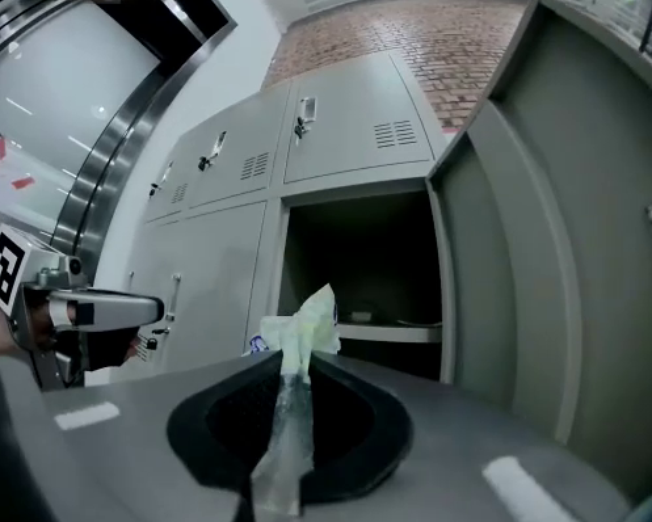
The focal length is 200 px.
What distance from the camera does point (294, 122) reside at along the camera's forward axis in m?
0.396

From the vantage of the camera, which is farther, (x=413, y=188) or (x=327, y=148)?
(x=327, y=148)

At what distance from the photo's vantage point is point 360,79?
37.8 cm

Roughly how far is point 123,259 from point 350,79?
0.889m

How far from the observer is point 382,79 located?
357 millimetres

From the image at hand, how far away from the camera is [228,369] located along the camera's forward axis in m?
0.073

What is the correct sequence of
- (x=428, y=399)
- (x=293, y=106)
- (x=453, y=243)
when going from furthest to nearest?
1. (x=293, y=106)
2. (x=453, y=243)
3. (x=428, y=399)

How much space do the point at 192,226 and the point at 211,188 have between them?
0.107m

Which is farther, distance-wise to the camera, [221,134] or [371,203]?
[221,134]

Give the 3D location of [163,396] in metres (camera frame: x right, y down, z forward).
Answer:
(-0.047, 0.041, 0.041)

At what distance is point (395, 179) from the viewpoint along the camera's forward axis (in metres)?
0.286

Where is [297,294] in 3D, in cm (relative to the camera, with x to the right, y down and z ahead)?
(-5.8, 6.8, 39.4)

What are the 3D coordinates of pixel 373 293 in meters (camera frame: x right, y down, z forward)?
(0.139, 0.094, 0.579)

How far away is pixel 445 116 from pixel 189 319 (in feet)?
4.064

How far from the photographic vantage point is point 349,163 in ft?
1.046

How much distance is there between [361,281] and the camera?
23.36 inches

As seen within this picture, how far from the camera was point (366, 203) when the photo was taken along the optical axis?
0.338 meters

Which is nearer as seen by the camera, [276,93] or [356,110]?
[356,110]

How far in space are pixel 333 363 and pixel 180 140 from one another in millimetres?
972

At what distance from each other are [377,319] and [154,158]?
3.326ft

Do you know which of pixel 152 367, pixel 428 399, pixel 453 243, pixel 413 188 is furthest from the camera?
pixel 152 367

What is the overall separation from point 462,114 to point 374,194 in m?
0.927

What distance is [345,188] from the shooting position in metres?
0.311
